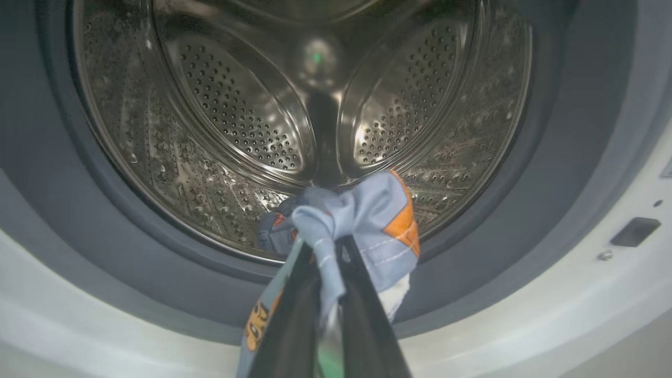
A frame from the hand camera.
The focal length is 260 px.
[request] Who's closer to the camera, pixel (199, 209) or pixel (306, 118)?
[reply] Pixel (199, 209).
[request] Identify whichever of pixel (189, 156) and pixel (571, 133) lies farther from the camera.
[reply] Pixel (189, 156).
[request] between pixel (524, 143) and the perforated steel drum at (236, 115) which is further from camera
[reply] The perforated steel drum at (236, 115).
[request] Estimate the distance between the camera and pixel (447, 44).
[reply] 409 mm.
[request] So how far away from us is pixel (158, 90) in this picture?
[reply] 393 mm.
